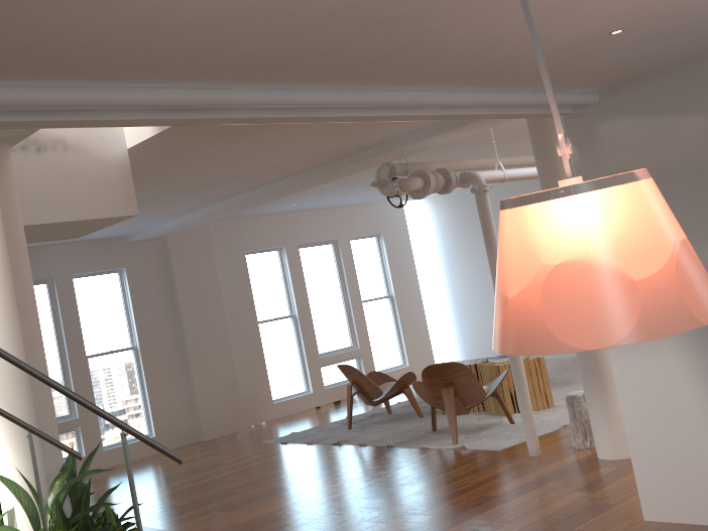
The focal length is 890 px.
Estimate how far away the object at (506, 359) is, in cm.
934.1
